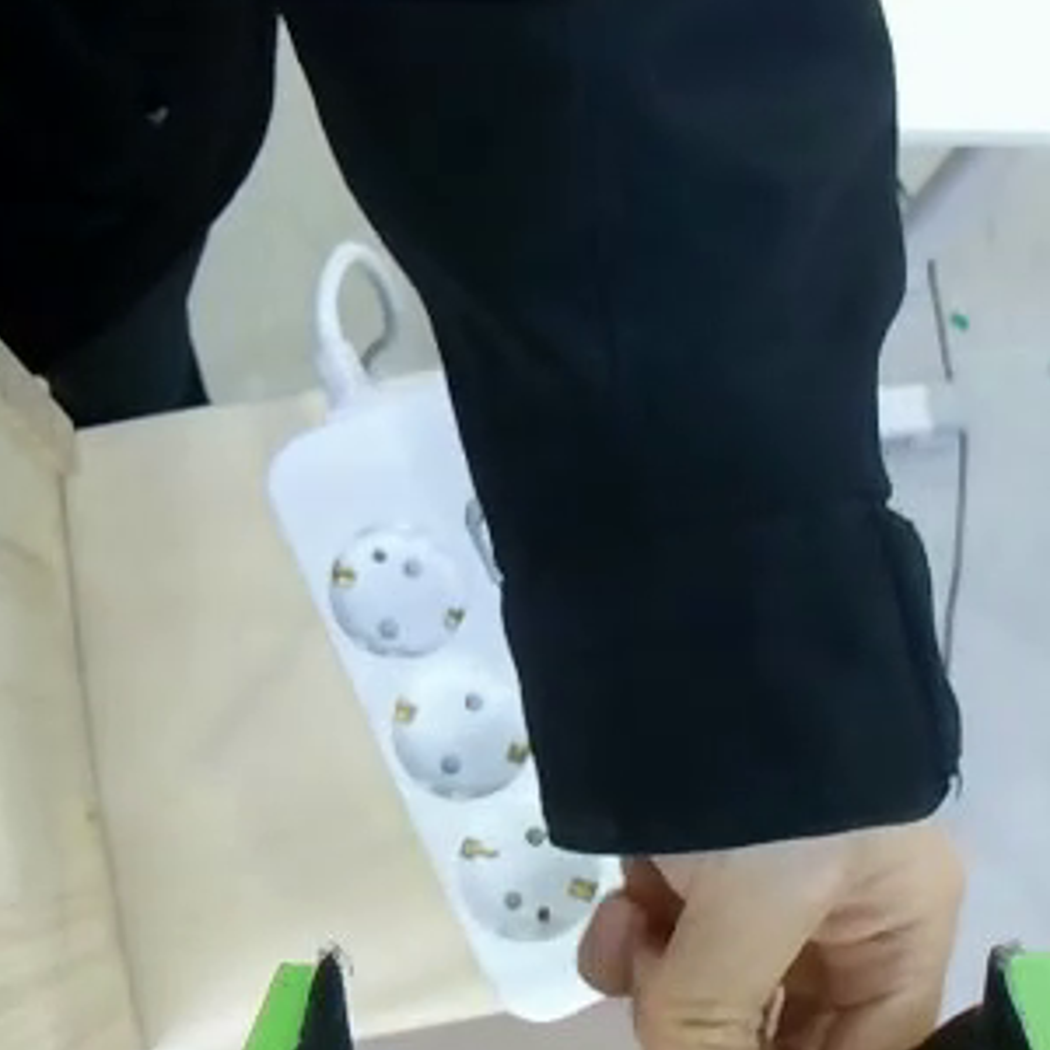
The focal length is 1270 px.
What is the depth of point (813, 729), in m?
0.201
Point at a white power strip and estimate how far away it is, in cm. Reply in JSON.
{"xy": [432, 722], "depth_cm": 33.3}
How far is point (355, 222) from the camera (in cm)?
137.3
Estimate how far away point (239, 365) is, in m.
1.331
